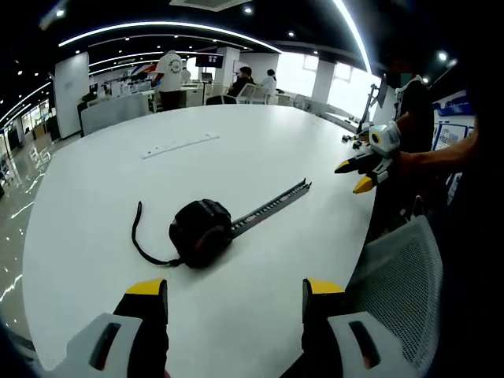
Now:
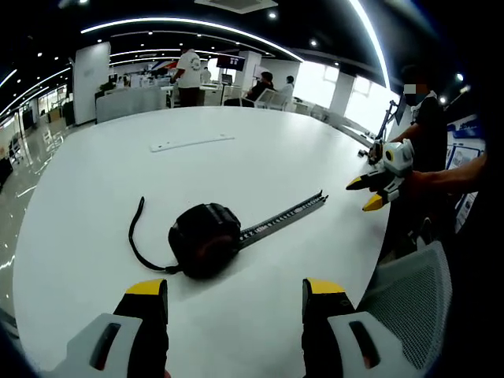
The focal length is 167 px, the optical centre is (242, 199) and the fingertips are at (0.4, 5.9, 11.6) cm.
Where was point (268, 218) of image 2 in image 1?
[256, 208]
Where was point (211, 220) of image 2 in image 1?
[204, 213]
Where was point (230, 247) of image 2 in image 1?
[224, 237]
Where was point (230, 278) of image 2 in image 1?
[226, 265]
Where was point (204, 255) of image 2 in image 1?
[201, 246]
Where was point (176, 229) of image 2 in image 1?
[175, 225]
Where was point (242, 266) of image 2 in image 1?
[237, 253]
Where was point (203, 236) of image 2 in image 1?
[199, 229]
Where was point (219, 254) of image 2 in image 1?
[214, 243]
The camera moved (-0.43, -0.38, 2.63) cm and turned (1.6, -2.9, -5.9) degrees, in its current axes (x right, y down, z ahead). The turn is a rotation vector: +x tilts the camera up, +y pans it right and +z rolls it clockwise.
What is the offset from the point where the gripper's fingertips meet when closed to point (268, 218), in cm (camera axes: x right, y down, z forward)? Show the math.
Match in image 1: (256, 208)
Lens distortion: small
Corrected for the turn = (256, 208) rotated by (-1.6, 2.9, 5.9) degrees = (263, 215)
Shift in x = 263 - 268 = -5 px, too small to triangulate
Depth ≈ 30.2 cm
Right of the camera = (x - centre x) * depth / focal length = (268 - 242) * 30.2 / 167 = 4.7 cm
Down from the camera = (y - centre y) * depth / focal length = (218 - 199) * 30.2 / 167 = 3.4 cm
Offset = (right, down, depth) - fingertips = (4.7, 3.4, 30.2) - (0.4, 5.9, 11.6) = (4.3, -2.5, 18.6) cm
Would closing now pinch that exact spot? no
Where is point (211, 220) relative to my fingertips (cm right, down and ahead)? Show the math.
Match in image 1: (204, 213)
Lens distortion: small
Corrected for the turn = (204, 213) rotated by (-1.6, 2.9, 5.9) degrees = (211, 214)
Shift in y = 214 - 220 = -6 px, too small to triangulate
Depth ≈ 16.9 cm
Right of the camera = (x - centre x) * depth / focal length = (211 - 242) * 16.9 / 167 = -3.1 cm
Down from the camera = (y - centre y) * depth / focal length = (220 - 199) * 16.9 / 167 = 2.1 cm
Offset = (right, down, depth) - fingertips = (-3.1, 2.1, 16.9) - (0.4, 5.9, 11.6) = (-3.5, -3.8, 5.3) cm
Would closing now pinch that exact spot? no
